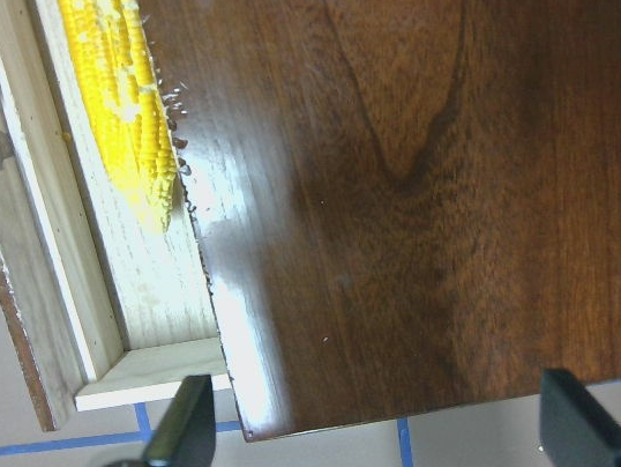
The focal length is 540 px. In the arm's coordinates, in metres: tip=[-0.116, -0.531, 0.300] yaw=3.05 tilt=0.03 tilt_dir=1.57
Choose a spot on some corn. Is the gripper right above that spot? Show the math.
Corn: at (114, 86)
Where the gripper would land: (358, 284)
Error right in the image ≈ -0.122 m
Error up in the image ≈ 0.097 m
Image right, in the arm's axes = (cos(yaw), sin(yaw)) = (cos(3.05), sin(3.05)) = (-0.996, 0.091)
Image up, in the arm's axes = (-sin(yaw), cos(yaw)) = (-0.091, -0.996)
Move = error right × image right + error up × image up = -0.122 × (-0.996, 0.091) + 0.097 × (-0.091, -0.996) = (0.113, -0.108) m
Target = tip + move = (-0.116, -0.531) + (0.113, -0.108) = (-0.003, -0.639) m
Length of the move = √(0.113² + (-0.108)²) = 0.156 m
Lined up (within 0.02 m)? 0.156 ≥ 0.02, so no
